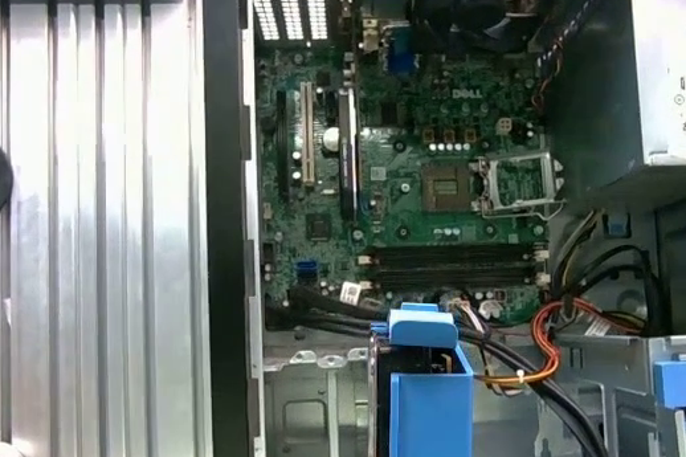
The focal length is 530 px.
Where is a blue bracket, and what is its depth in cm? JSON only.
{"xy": [429, 404], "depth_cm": 12.3}
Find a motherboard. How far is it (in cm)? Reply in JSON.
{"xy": [405, 172], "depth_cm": 45.2}
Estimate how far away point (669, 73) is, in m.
0.32
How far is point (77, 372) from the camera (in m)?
0.44
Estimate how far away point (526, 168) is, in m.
0.46
